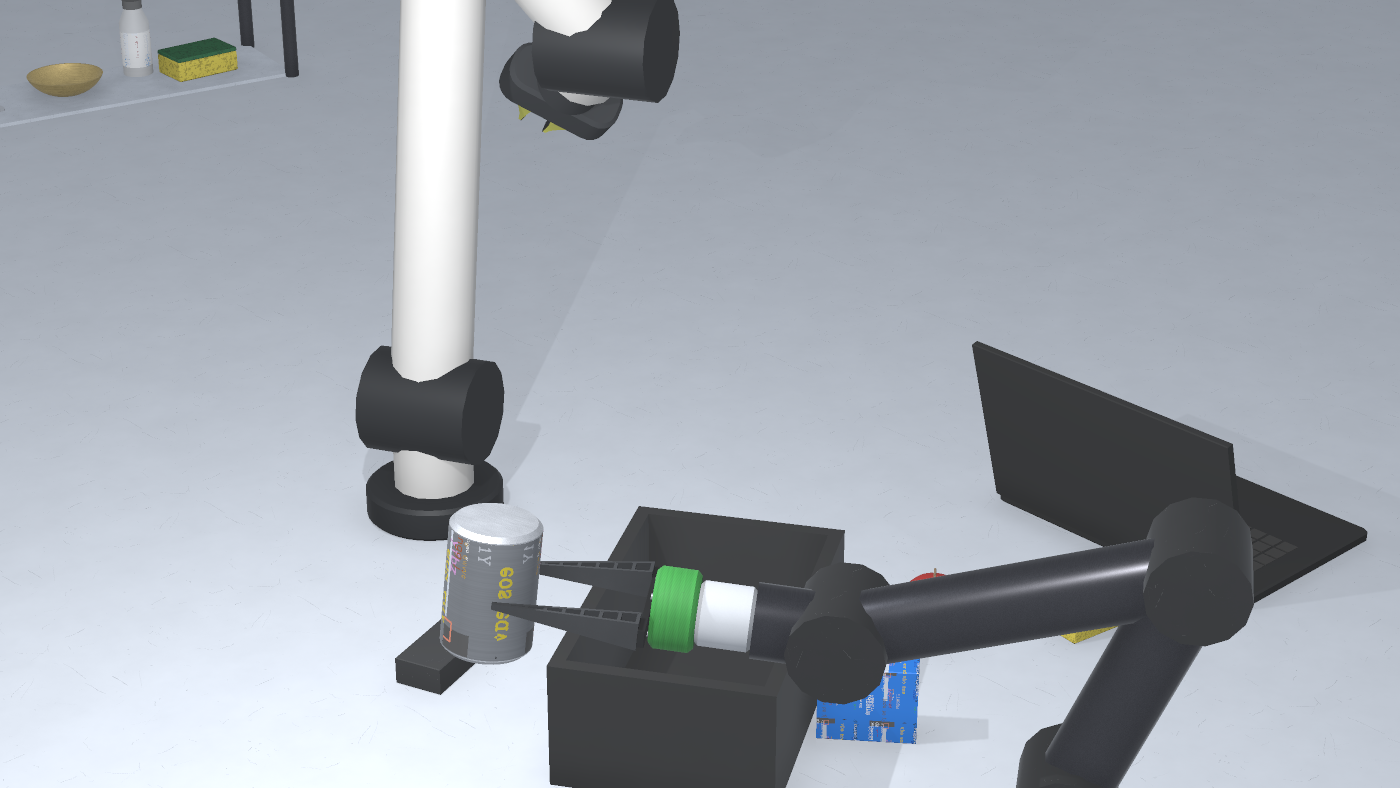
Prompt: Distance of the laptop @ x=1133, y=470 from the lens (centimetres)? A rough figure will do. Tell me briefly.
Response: From the lens, the laptop @ x=1133, y=470 is about 244 centimetres away.

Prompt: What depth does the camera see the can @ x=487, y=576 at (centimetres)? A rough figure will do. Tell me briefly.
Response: Measured from the camera, the can @ x=487, y=576 is 192 centimetres away.

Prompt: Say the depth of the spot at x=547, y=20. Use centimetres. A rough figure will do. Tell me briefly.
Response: The depth of the spot at x=547, y=20 is 246 centimetres.

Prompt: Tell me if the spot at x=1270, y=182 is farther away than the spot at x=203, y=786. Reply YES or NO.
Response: YES

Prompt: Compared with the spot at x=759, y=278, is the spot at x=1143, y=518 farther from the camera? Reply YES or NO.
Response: NO

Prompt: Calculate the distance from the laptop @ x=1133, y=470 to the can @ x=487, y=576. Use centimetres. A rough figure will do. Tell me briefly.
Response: The laptop @ x=1133, y=470 and the can @ x=487, y=576 are 79 centimetres apart.

